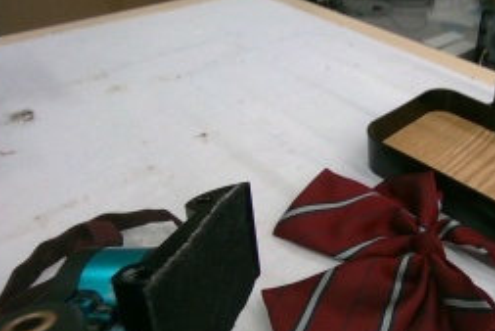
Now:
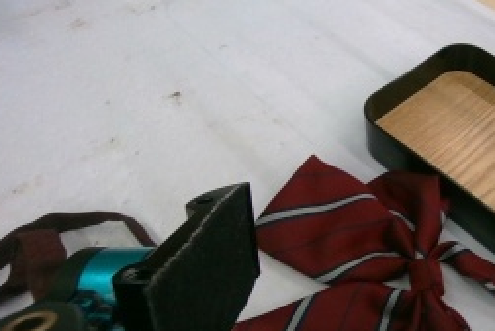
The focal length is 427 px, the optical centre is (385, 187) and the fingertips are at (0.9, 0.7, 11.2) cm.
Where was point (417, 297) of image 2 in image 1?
[424, 259]
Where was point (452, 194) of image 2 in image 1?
[445, 188]
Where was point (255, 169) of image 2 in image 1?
[275, 184]
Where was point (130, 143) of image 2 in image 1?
[165, 170]
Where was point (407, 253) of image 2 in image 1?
[413, 230]
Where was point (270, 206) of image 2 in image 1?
[293, 205]
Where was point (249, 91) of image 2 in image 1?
[266, 131]
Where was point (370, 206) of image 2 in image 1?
[378, 201]
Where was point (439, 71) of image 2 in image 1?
[423, 111]
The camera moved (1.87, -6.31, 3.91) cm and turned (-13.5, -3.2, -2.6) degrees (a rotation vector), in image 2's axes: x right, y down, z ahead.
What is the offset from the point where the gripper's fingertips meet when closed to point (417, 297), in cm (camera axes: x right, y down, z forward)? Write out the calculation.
Match in image 1: (424, 259)
Lens distortion: small
With the camera's turn undone = (424, 259) rotated by (13.5, 3.2, 2.6) degrees = (447, 160)
Disparity in y = 160 - 297 = -137 px
Pixels from centre = 160 - 187 = -27 px
Depth = (focal length × move down - pixels from centre × move ahead) / disparity = (427 × (-6.31) - (-27) × 3.91) / (-137) = (-2694.37 - (-105.57)) / (-137) = -2588.8 / (-137) = 18.9 cm
Right of the camera = (x - centre x) × depth / focal length = (417 - 385) × 18.9 / 427 = 1.4 cm
Down from the camera = (y - centre y) × depth / focal length = (297 - 187) × 18.9 / 427 = 4.9 cm
From the fingertips = (right, down, depth) - fingertips = (1.4, 4.9, 18.9) - (0.9, 0.7, 11.2) = (0.5, 4.2, 7.7) cm
If I closed now, would that point be between the fingertips? no
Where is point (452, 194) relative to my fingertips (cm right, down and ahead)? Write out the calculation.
Match in image 1: (445, 188)
Lens distortion: small
With the camera's turn undone = (445, 188) rotated by (13.5, 3.2, 2.6) degrees = (474, 88)
Disparity in y = 88 - 194 = -106 px
Pixels from centre = 88 - 187 = -99 px
Depth = (focal length × move down - pixels from centre × move ahead) / disparity = (427 × (-6.31) - (-99) × 3.91) / (-106) = (-2694.37 - (-387.09)) / (-106) = -2307.28 / (-106) = 21.8 cm
Right of the camera = (x - centre x) × depth / focal length = (452 - 385) × 21.8 / 427 = 3.4 cm
Down from the camera = (y - centre y) × depth / focal length = (194 - 187) × 21.8 / 427 = 0.4 cm
From the fingertips = (right, down, depth) - fingertips = (3.4, 0.4, 21.8) - (0.9, 0.7, 11.2) = (2.5, -0.3, 10.6) cm
If I closed now, would that point be between the fingertips? no
